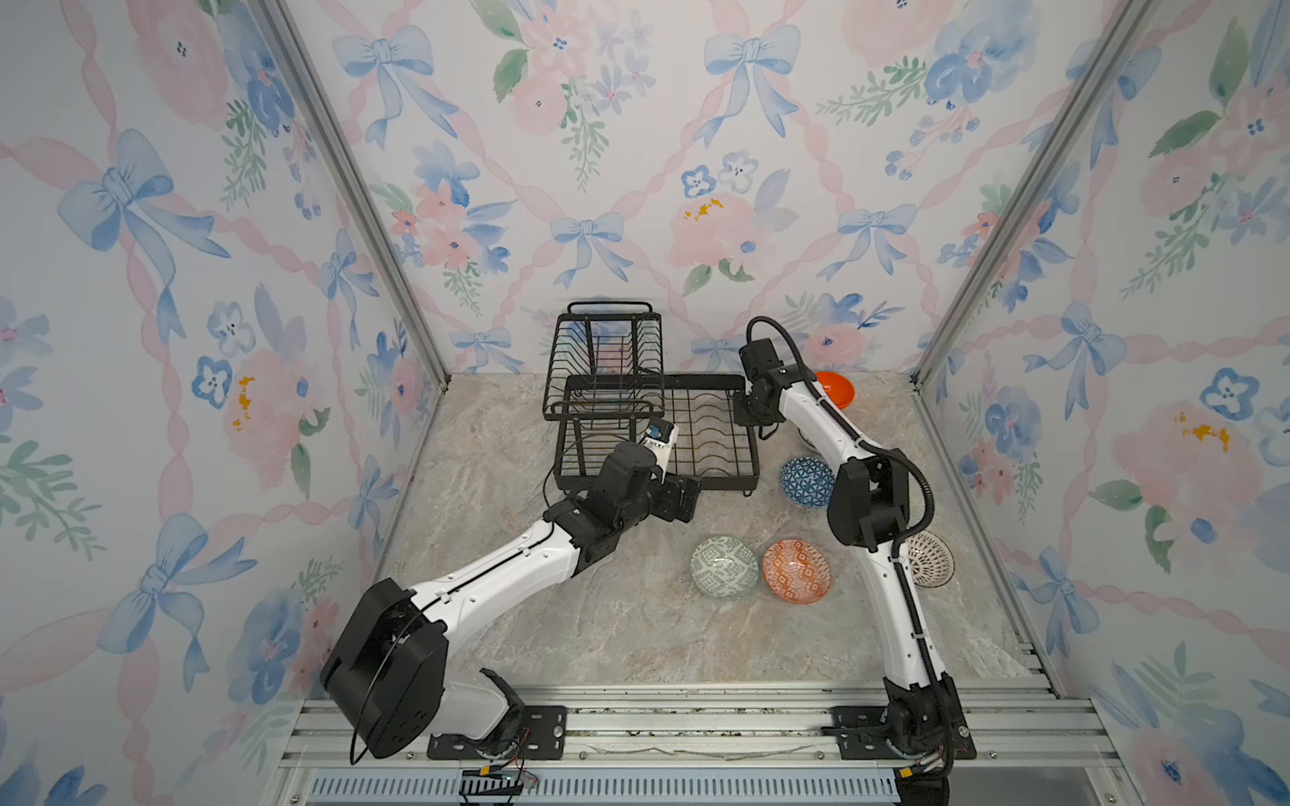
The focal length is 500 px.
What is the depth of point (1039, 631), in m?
0.894
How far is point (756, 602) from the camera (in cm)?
88.7
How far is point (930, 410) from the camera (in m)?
1.220
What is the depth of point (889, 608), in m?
0.669
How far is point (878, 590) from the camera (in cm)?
67.6
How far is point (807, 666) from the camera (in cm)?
81.8
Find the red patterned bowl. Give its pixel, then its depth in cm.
(797, 573), 90.4 cm
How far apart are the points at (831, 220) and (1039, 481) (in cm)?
60.3
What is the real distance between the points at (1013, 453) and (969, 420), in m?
0.144
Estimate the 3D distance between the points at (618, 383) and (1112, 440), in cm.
78.6
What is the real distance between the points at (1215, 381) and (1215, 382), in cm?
0.2
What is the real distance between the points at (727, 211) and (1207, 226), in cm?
65.4
